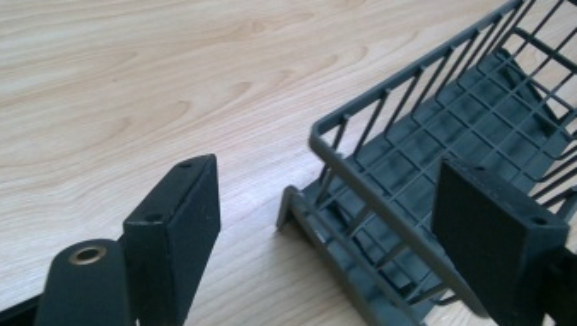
What depth would a depth sensor at the camera report for pixel (x=221, y=125)?
a) 21 inches
b) 10 inches
Answer: b) 10 inches
Distance of pixel (x=234, y=168) from the lens?
a) 10 inches
b) 5 inches
Answer: a) 10 inches
Give the depth of pixel (x=192, y=325) relative to the camera.
a) 4 inches
b) 8 inches
c) 2 inches
d) 16 inches
Answer: b) 8 inches
Who's closer to the camera, pixel (x=203, y=139) or pixel (x=21, y=227)?
a) pixel (x=203, y=139)
b) pixel (x=21, y=227)
Answer: b) pixel (x=21, y=227)
Quick one: depth of pixel (x=147, y=31)?
a) 12 inches
b) 6 inches
Answer: a) 12 inches
Estimate, in the real 3D scene, the distance from pixel (x=147, y=31) to pixel (x=203, y=139).
a) 2 inches
b) 5 inches
c) 1 inch
d) 10 inches
Answer: b) 5 inches
